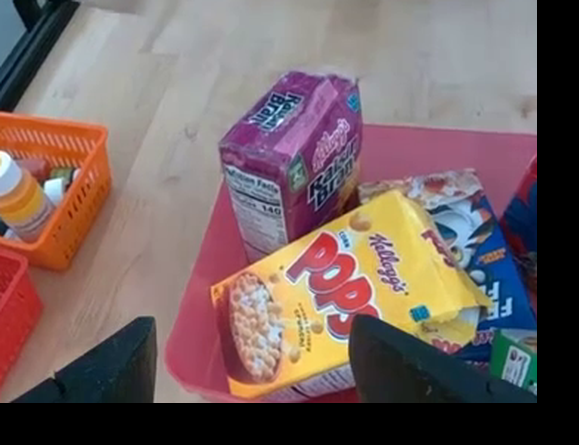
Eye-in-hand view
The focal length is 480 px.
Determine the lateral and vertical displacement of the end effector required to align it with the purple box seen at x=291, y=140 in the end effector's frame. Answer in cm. 3.0 centimetres to the right; 2.6 centimetres up
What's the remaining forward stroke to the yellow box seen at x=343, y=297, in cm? 11.5 centimetres
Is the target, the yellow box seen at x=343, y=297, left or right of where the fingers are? Right
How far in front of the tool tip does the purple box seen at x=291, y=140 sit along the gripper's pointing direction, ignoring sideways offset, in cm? 13.6 centimetres
